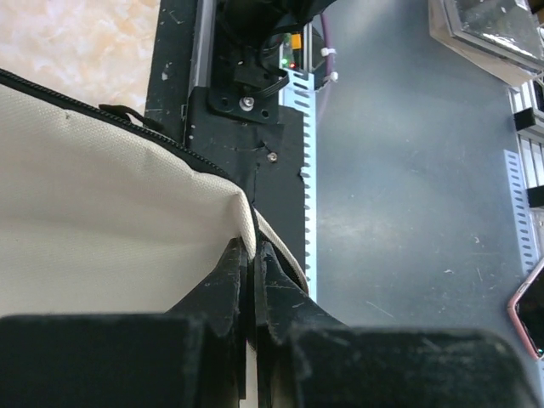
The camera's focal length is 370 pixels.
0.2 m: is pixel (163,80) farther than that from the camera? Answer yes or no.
yes
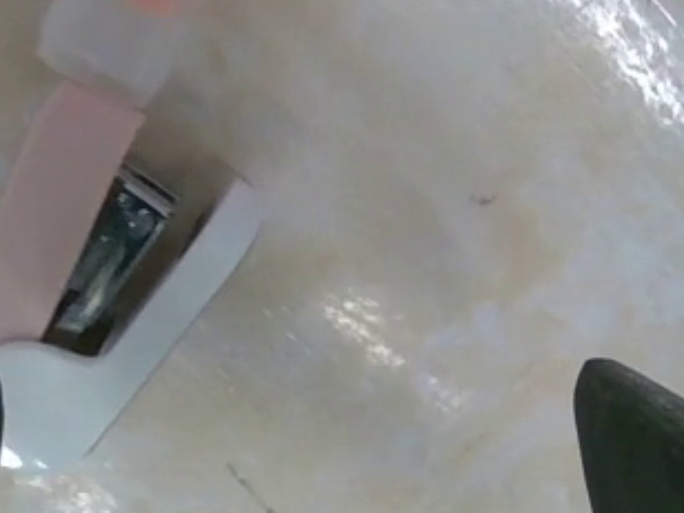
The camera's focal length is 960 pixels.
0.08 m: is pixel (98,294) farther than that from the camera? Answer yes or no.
yes
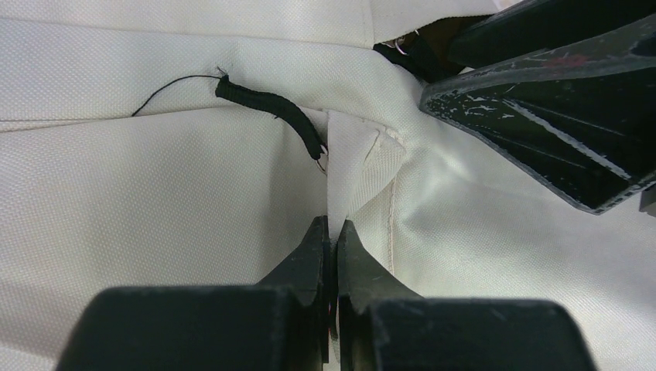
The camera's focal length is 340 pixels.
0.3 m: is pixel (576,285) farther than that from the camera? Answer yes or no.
no
